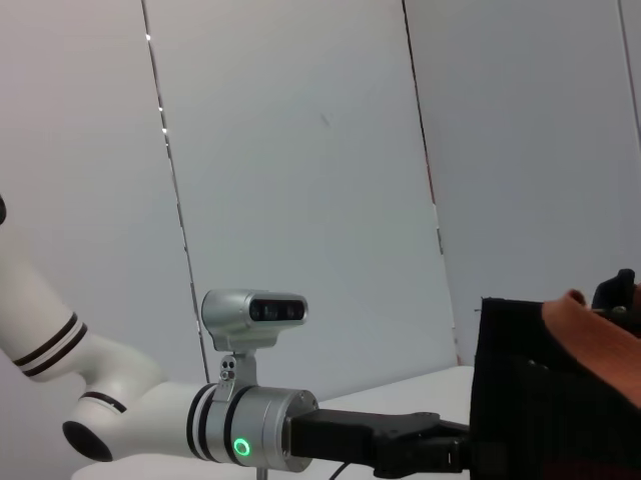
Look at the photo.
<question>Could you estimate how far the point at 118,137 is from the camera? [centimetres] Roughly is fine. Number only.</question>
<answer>84</answer>
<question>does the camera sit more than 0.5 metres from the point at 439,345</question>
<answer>yes</answer>
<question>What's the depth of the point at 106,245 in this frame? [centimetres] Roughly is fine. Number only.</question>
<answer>84</answer>
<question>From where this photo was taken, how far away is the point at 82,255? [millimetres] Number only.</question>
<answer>830</answer>
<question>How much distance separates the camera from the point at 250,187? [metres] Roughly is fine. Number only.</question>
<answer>0.91</answer>
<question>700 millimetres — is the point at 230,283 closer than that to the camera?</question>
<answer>no</answer>
